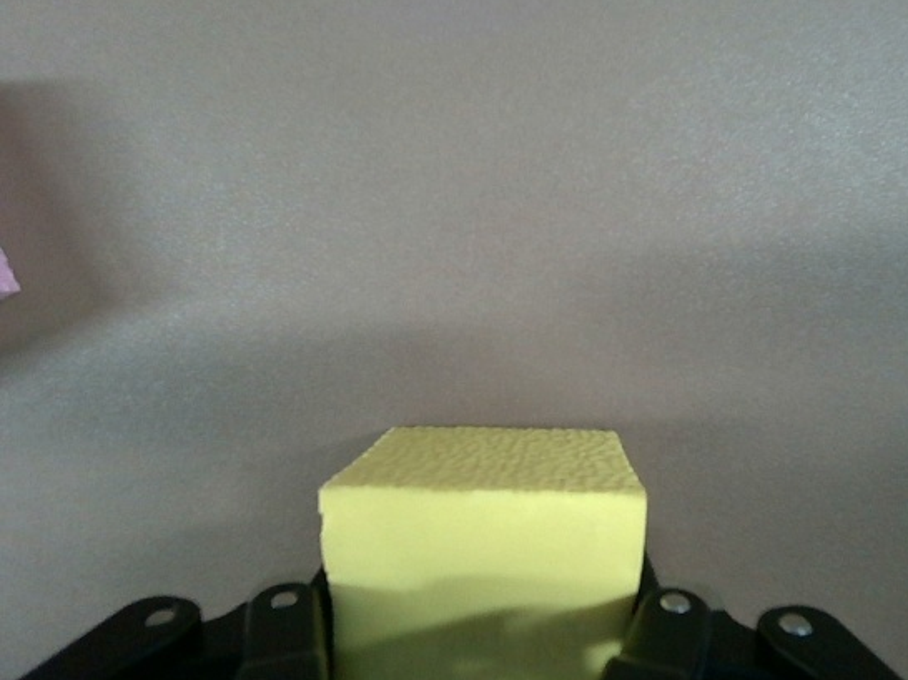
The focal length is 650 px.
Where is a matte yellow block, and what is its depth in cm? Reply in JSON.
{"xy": [483, 549], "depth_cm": 11.4}
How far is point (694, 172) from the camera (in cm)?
16.6
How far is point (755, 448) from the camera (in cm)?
17.2
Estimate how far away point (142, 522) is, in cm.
17.3
